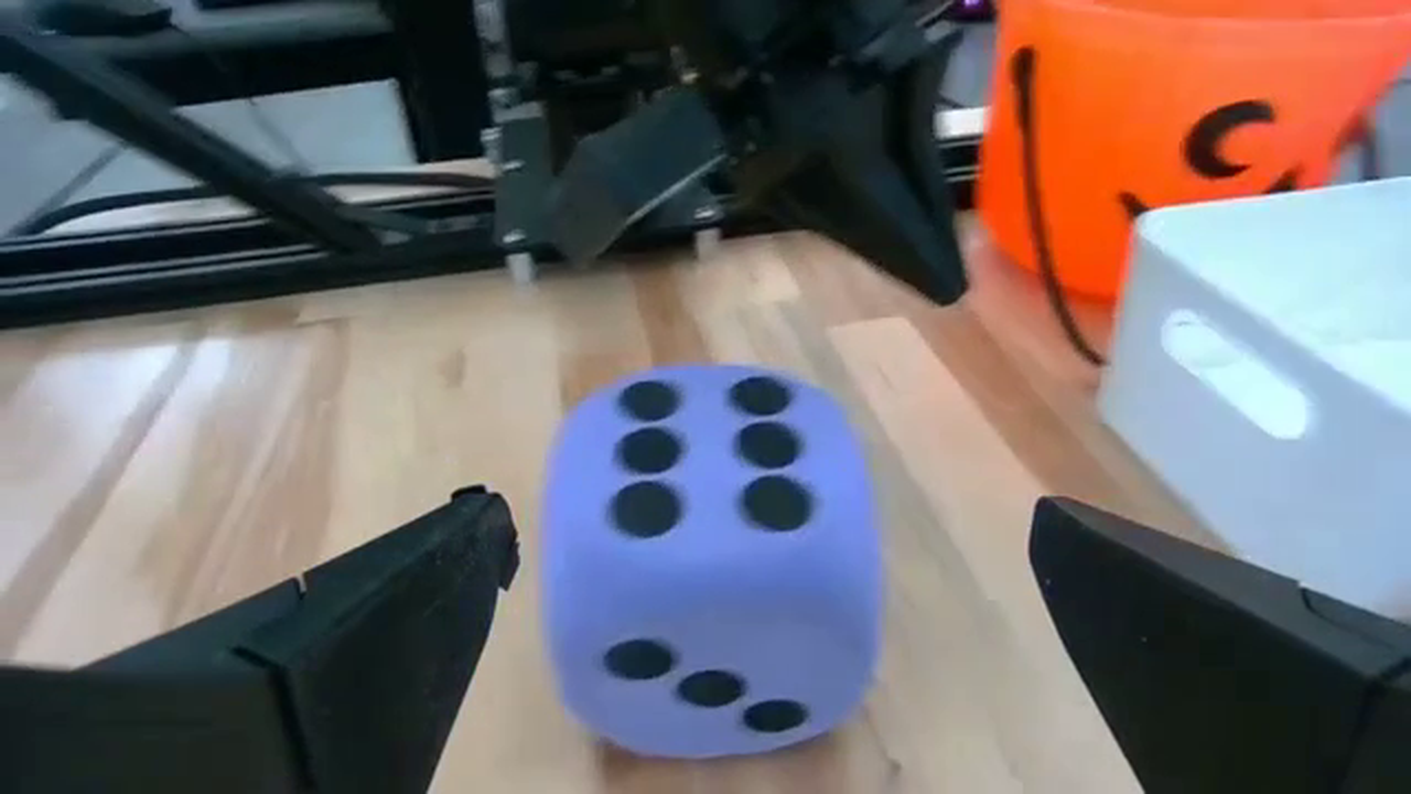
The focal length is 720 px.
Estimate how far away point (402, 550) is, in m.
0.08
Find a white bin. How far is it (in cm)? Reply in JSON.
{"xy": [1257, 384], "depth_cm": 22.8}
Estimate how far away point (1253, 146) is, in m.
0.29
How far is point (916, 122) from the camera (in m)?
0.21
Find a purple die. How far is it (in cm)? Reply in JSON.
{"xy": [713, 554], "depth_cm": 15.2}
